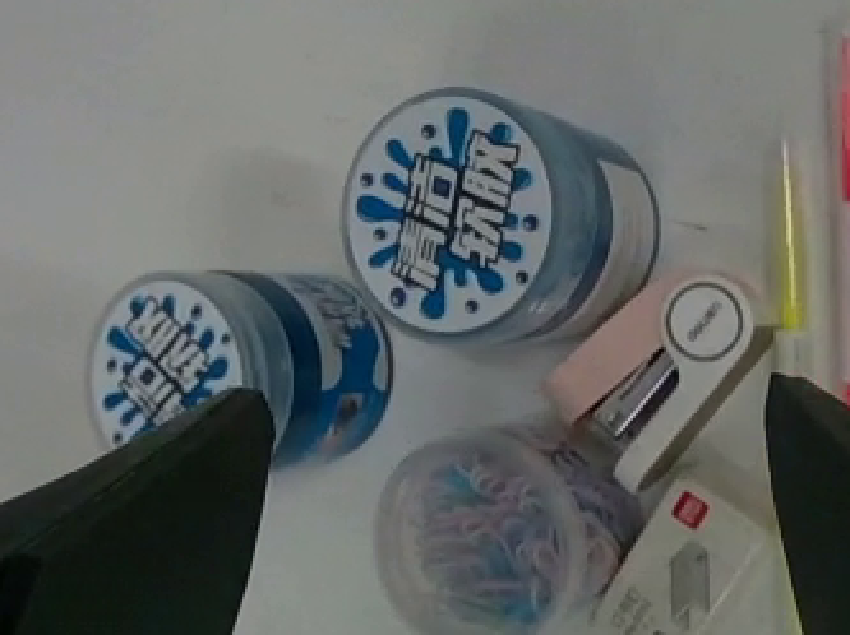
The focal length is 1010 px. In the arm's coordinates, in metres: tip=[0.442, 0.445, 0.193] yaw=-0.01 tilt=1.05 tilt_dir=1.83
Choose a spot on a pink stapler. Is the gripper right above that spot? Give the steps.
Pink stapler: pixel (657, 371)
Going straight down, the gripper lands at: (759, 397)
Offset right in the image ~ -0.023 m
Offset up in the image ~ 0.008 m
Image right, in the arm's axes = (cos(yaw), sin(yaw)) = (cos(-0.01), sin(-0.01)) = (1.000, -0.010)
Image up, in the arm's axes = (-sin(yaw), cos(yaw)) = (0.010, 1.000)
Move = offset right * image right + offset up * image up = -0.023 * (1.000, -0.010) + 0.008 * (0.010, 1.000) = (-0.023, 0.008) m
Target = tip + move = (0.442, 0.445) + (-0.023, 0.008) = (0.419, 0.453) m
Distance to move = sqrt((-0.023)**2 + 0.008**2) = 0.024 m
Lined up (within 0.02 m)? 0.024 >= 0.02, so no
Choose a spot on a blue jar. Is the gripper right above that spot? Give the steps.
Blue jar: pixel (499, 223)
Going straight down, the gripper lands at: (759, 397)
Offset right in the image ~ -0.044 m
Offset up in the image ~ 0.043 m
Image right, in the arm's axes = (cos(yaw), sin(yaw)) = (cos(-0.01), sin(-0.01)) = (1.000, -0.010)
Image up, in the arm's axes = (-sin(yaw), cos(yaw)) = (0.010, 1.000)
Move = offset right * image right + offset up * image up = -0.044 * (1.000, -0.010) + 0.043 * (0.010, 1.000) = (-0.044, 0.043) m
Target = tip + move = (0.442, 0.445) + (-0.044, 0.043) = (0.398, 0.488) m
Distance to move = sqrt((-0.044)**2 + 0.043**2) = 0.062 m
Lined up (within 0.02 m)? 0.062 >= 0.02, so no
